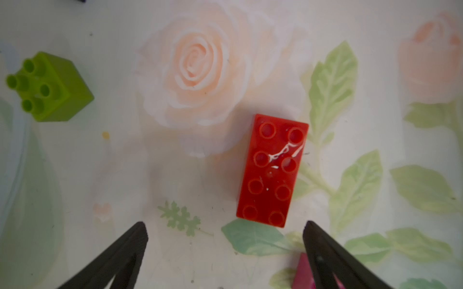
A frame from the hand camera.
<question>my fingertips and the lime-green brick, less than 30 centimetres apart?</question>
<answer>yes</answer>
